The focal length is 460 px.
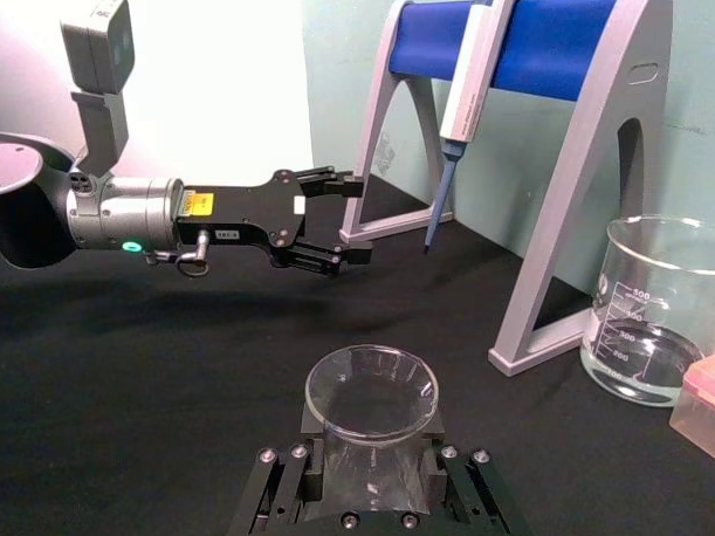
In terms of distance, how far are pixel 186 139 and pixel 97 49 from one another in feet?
2.550

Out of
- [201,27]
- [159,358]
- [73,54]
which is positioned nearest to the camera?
[73,54]

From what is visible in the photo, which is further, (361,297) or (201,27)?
(201,27)

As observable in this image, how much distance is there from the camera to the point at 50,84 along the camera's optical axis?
828mm

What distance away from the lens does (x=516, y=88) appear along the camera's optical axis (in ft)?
1.174

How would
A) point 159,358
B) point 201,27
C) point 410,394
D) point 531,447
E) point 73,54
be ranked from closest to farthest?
point 410,394, point 73,54, point 531,447, point 159,358, point 201,27

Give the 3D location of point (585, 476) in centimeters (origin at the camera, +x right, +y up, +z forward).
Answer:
(14.3, -13.1, 28.8)

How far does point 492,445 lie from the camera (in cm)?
31.2

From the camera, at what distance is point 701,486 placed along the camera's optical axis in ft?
0.921

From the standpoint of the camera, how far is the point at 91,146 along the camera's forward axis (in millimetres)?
291

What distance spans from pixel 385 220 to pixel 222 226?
1.009 ft

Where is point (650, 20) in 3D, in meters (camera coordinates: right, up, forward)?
(0.174, 0.147, 0.275)

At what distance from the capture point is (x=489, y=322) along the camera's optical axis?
1.422 feet

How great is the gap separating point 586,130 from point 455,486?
0.847 ft

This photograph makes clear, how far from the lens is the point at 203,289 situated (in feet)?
1.623

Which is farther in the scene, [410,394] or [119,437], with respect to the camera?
[119,437]

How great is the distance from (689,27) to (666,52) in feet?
0.241

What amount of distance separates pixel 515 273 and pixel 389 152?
0.350 meters

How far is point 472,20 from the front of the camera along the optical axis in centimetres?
35.3

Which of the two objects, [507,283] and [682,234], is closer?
[682,234]

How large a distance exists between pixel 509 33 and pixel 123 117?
0.291 meters

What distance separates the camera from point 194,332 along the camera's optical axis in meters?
0.427

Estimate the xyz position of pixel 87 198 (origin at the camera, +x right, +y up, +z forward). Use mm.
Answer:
(-192, 50, 323)
